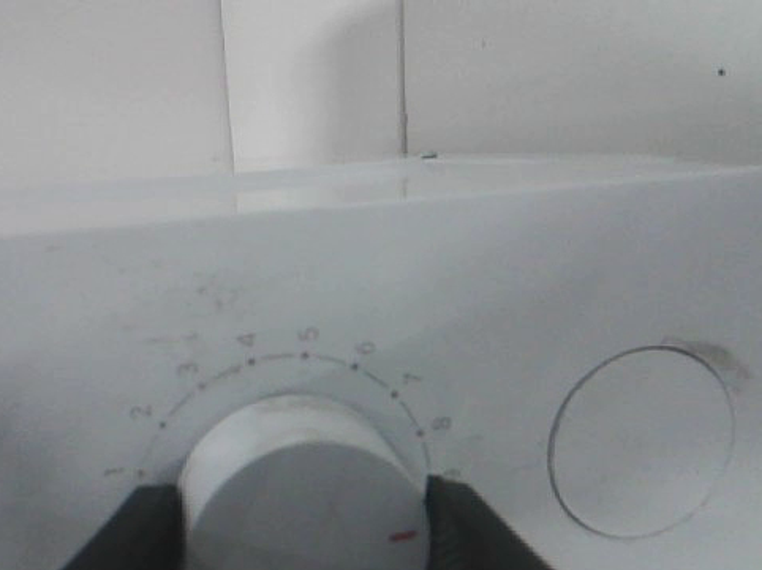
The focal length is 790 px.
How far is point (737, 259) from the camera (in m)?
0.132
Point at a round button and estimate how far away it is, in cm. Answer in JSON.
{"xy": [642, 442], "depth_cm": 13.6}
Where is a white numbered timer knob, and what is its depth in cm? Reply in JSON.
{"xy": [294, 529], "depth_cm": 10.9}
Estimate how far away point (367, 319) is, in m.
0.123
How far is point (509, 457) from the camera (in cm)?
13.3
